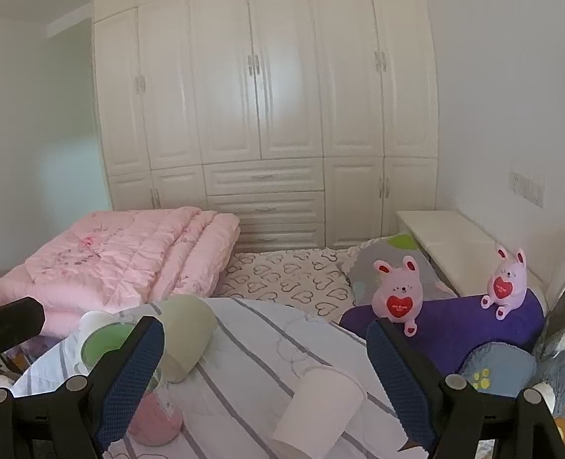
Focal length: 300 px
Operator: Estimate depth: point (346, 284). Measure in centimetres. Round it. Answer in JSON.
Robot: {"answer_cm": 129}
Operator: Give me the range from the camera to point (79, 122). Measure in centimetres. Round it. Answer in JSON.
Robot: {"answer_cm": 264}
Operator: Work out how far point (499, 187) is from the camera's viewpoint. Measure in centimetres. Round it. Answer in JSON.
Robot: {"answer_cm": 114}
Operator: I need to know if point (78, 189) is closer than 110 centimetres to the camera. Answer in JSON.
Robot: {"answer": false}
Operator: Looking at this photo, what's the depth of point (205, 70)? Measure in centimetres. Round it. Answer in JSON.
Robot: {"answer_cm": 173}
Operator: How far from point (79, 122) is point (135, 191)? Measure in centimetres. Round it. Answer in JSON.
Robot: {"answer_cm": 158}
